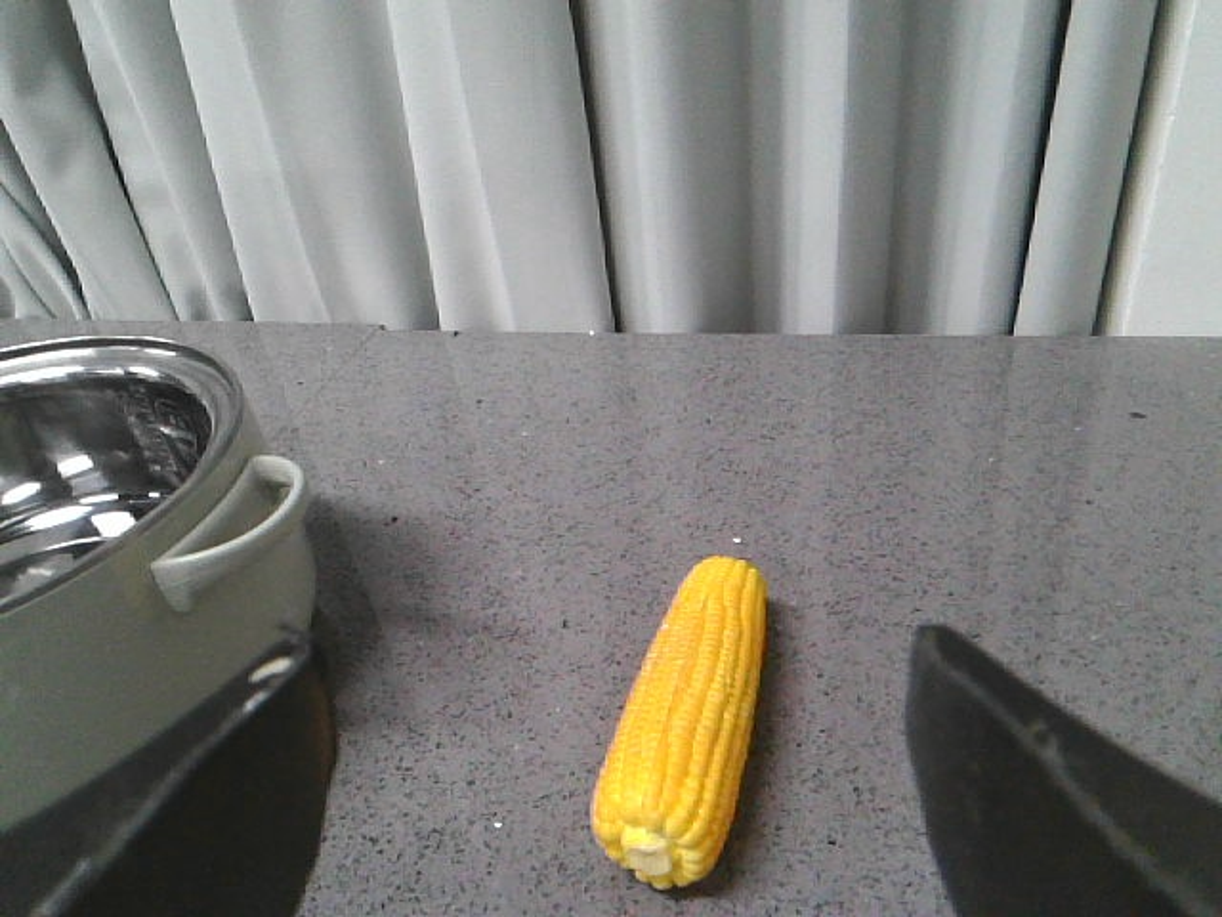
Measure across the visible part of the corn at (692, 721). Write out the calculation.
Real span ≈ 5.0 cm
Edge pixels: (628, 700), (749, 741)
Span in the image = sqrt((749 - 628)^2 + (741 - 700)^2) = 128 px
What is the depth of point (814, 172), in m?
0.650
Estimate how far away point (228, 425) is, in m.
0.403
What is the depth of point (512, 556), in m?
0.520
